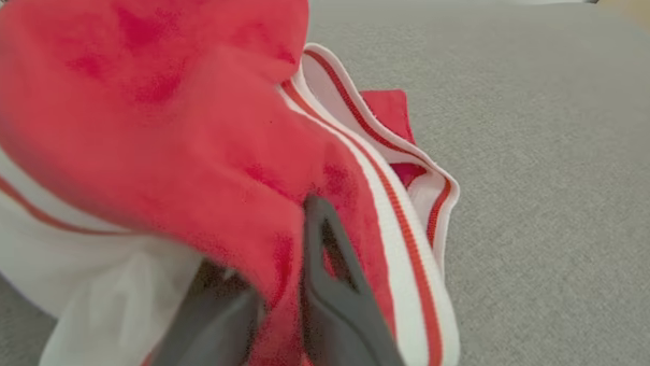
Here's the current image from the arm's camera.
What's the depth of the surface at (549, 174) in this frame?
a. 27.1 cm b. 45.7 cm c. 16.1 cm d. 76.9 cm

a.

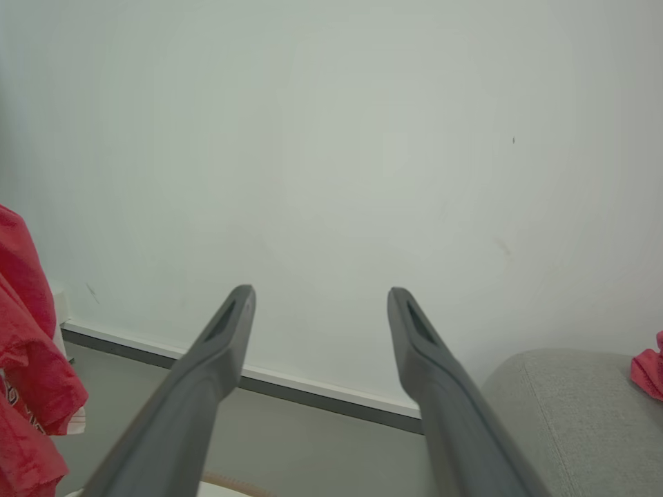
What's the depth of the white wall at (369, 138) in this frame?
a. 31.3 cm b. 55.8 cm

b.

